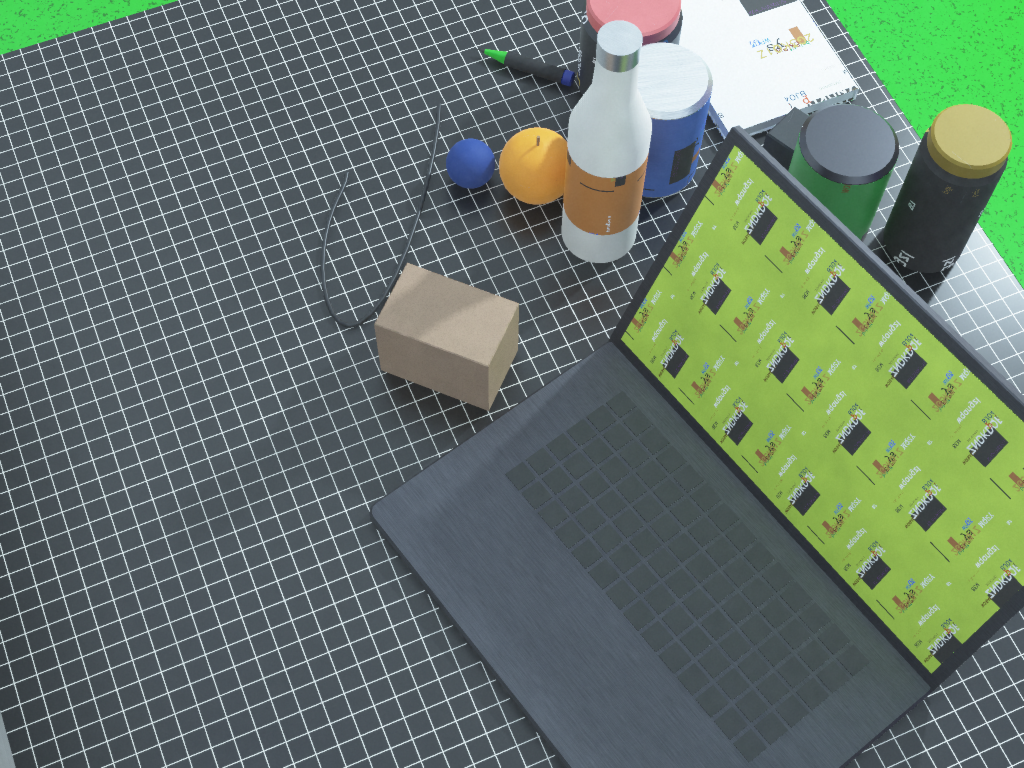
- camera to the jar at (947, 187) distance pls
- About 105.1 cm
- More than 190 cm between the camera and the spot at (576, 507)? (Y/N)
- N
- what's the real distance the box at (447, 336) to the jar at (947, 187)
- About 37.6 cm
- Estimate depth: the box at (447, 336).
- About 104.2 cm
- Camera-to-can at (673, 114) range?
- About 108.9 cm
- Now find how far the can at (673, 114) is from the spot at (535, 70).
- About 18.7 cm
